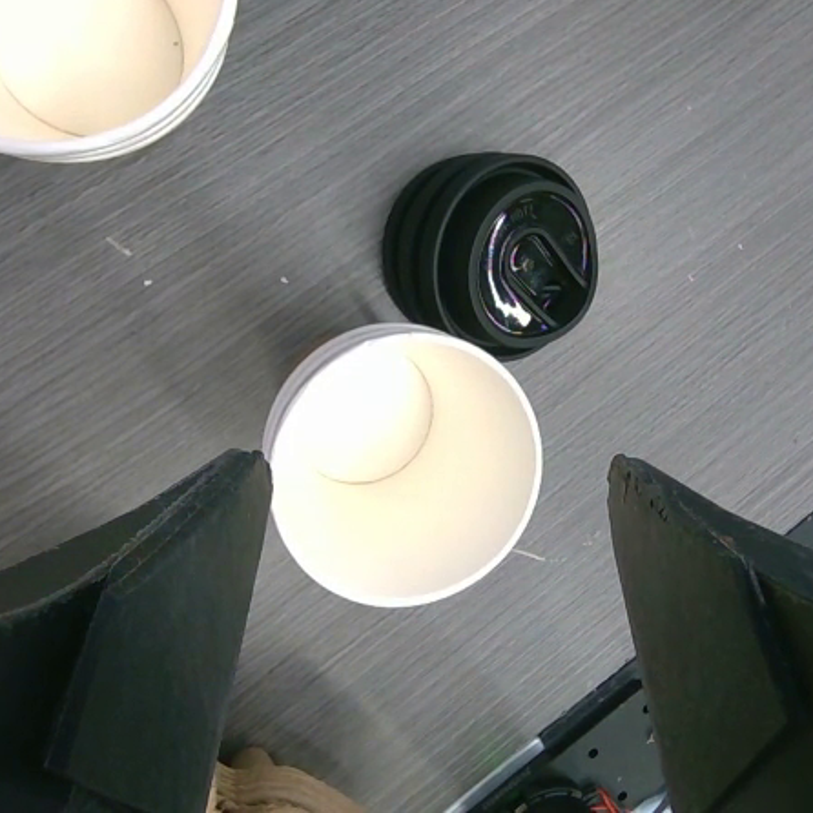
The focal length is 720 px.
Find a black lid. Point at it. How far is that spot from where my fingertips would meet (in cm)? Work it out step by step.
Where the fingertips would meet: pixel (435, 467), depth: about 14.9 cm
Black lid: pixel (489, 248), depth: about 28.4 cm
Ahead = object depth - fingertip depth = 28.4 - 14.9 = 13.5 cm
Right of the fingertips: about 1.8 cm
Down from the fingertips: about -7.0 cm
Straight-line distance = sqrt(ahead^2 + right^2 + down^2) = sqrt(13.5^2 + 1.8^2 + (-7.0)^2) = 15.3 cm
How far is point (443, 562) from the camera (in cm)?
24.2
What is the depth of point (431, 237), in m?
0.285
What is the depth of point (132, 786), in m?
0.086
